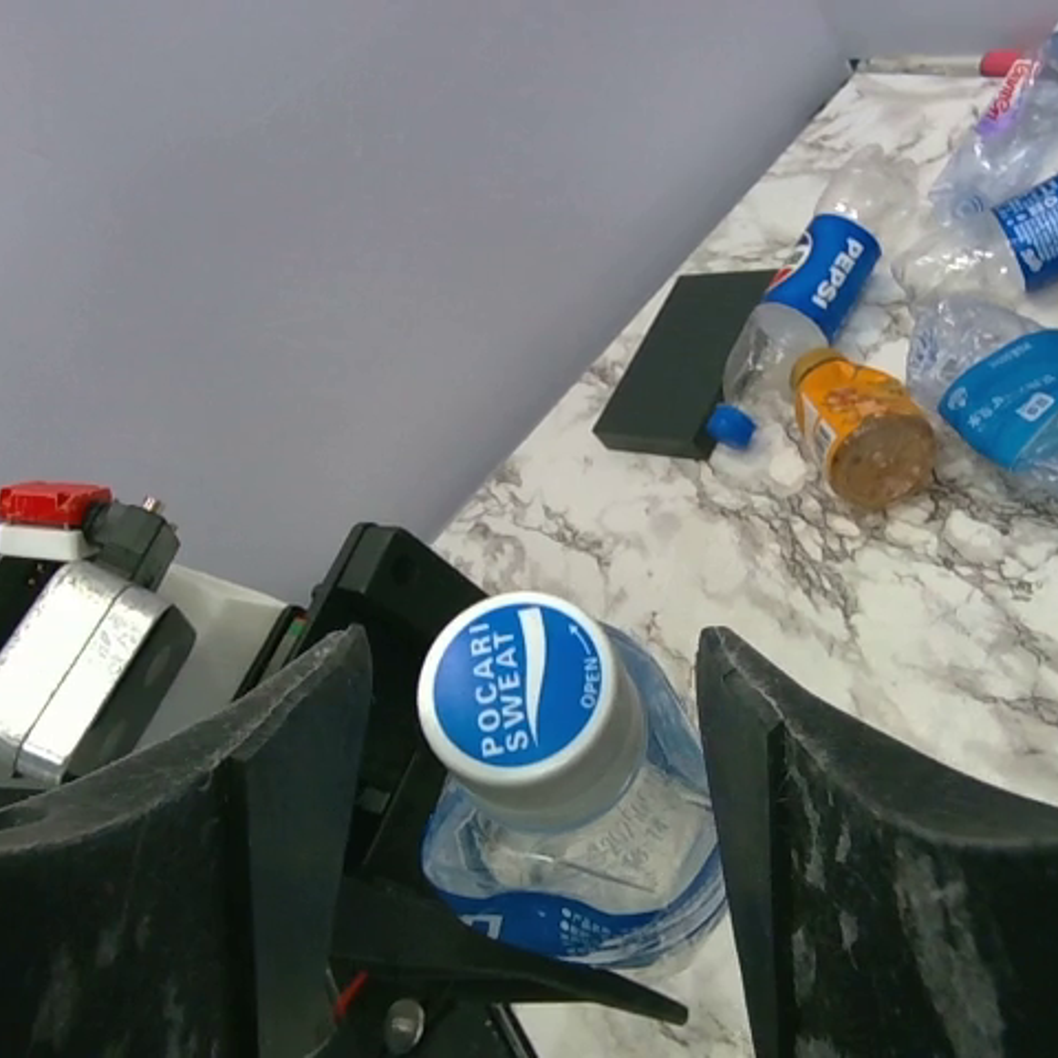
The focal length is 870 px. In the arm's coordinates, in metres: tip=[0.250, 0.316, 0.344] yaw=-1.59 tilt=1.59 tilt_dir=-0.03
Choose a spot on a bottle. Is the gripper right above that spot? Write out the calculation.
Bottle: at (565, 754)
Going straight down, the gripper lands at: (986, 1016)
Error right in the picture: about 0.000 m
Error up in the picture: about -0.016 m (measured parallel to the ground, though from here the point appears above the landing spot)
Picture right, in the arm's axes = (cos(yaw), sin(yaw)) = (cos(-1.59), sin(-1.59)) = (-0.019, -1.000)
Picture up, in the arm's axes = (-sin(yaw), cos(yaw)) = (1.000, -0.019)
Move = error right * picture right + error up * picture up = 0.000 * (-0.019, -1.000) + (-0.016) * (1.000, -0.019) = (-0.016, 0.000) m
Goal = tip + move = (0.250, 0.316) + (-0.016, 0.000) = (0.234, 0.316) m
Length of the move = sqrt((-0.016)^2 + 0.000^2) = 0.016 m
Lined up (within 0.02 m)? 0.016 < 0.02, so yes
